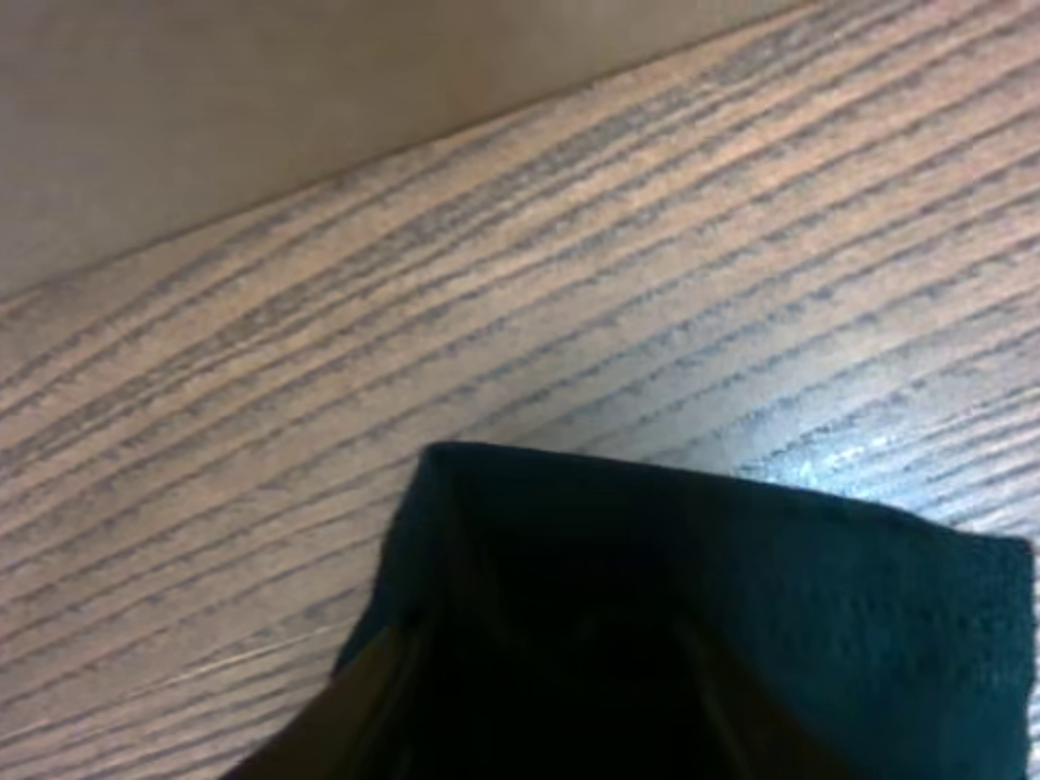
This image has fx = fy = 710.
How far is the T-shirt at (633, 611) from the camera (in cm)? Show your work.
Physical span ≈ 10.1 cm
Edge pixels: (365, 611), (1034, 611)
Apparent span = 1034 − 365 = 669 px
Depth = focal length × physical span ÷ apparent span = 710 × 10.1 ÷ 669 = 10.7 cm
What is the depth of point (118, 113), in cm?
10.6
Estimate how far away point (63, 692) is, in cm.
11.9
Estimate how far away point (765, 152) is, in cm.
12.7
